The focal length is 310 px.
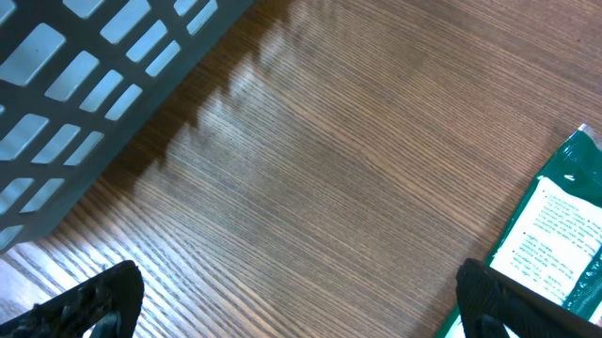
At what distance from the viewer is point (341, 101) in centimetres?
23.5

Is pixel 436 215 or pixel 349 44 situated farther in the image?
pixel 349 44

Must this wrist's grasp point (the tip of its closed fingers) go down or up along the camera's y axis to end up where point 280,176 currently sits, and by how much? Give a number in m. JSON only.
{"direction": "up", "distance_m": 0.028}

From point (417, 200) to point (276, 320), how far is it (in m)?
0.133

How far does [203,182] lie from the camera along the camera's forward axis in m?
0.230

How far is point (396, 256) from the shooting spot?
0.217m

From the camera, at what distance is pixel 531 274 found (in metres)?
0.200

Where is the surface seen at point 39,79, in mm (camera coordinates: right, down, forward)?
(-124, -43, 143)

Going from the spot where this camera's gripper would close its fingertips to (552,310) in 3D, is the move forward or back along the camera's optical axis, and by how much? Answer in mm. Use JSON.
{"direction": "back", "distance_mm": 30}

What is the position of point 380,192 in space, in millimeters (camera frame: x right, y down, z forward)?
(58, 17, 224)

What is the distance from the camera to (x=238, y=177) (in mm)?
229

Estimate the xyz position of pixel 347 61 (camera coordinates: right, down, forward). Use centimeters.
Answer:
(3.6, -8.5, 23.9)

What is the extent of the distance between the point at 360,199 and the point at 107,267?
0.194m

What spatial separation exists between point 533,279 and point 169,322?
0.826 ft

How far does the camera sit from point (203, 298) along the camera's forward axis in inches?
8.64

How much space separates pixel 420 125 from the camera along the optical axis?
230 millimetres

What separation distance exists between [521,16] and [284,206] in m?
0.239

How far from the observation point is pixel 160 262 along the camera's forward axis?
224mm

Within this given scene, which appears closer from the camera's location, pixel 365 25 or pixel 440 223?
pixel 440 223

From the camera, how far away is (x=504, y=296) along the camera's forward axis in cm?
7.2

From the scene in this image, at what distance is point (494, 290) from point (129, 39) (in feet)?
0.654

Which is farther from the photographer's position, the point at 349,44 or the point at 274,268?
the point at 349,44

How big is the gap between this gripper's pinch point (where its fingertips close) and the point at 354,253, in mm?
132

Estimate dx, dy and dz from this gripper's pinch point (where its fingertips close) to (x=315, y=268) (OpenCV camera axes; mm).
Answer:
(11, 38, 124)

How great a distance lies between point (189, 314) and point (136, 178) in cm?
10.9
